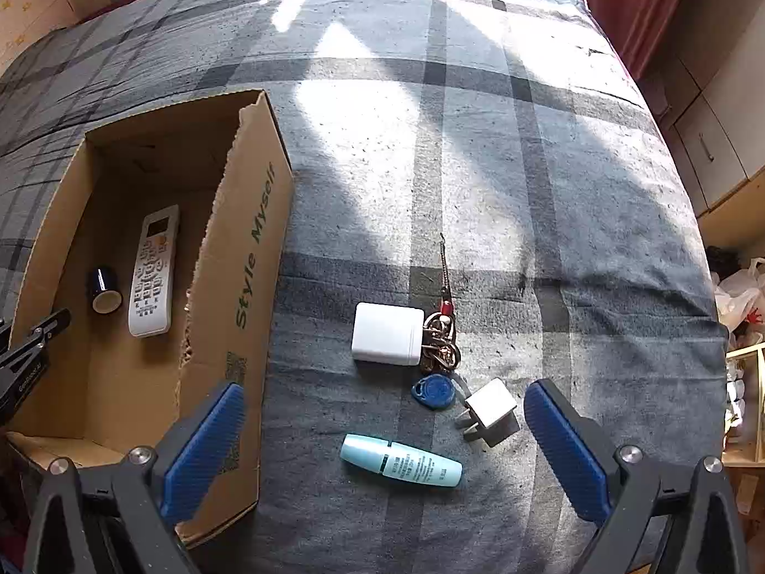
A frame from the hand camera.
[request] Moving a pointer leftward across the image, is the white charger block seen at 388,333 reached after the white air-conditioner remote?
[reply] No.
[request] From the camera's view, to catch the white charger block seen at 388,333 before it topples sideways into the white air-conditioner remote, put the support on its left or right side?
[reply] Left.
